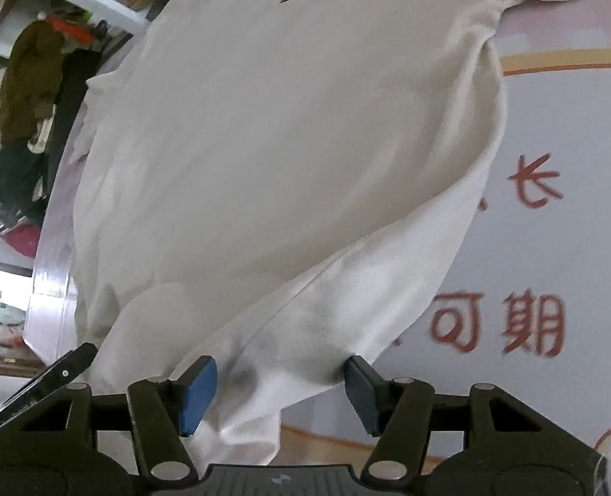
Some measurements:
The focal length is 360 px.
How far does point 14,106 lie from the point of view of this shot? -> The distance between the lens and point 14,106 is 52.3 cm.
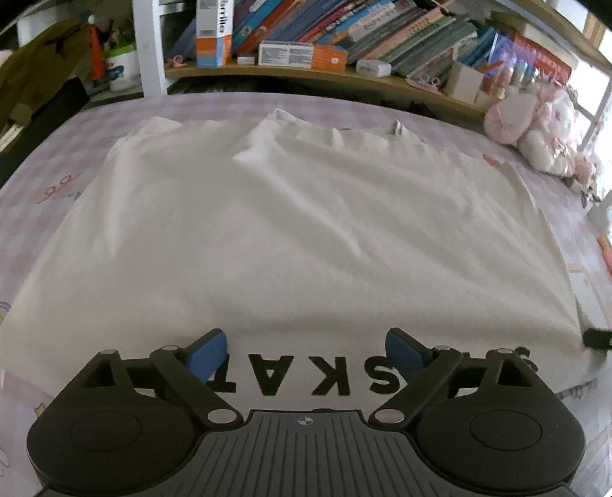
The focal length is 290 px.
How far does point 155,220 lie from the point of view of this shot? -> The distance between the lens and point 155,220 is 20.6 cm.
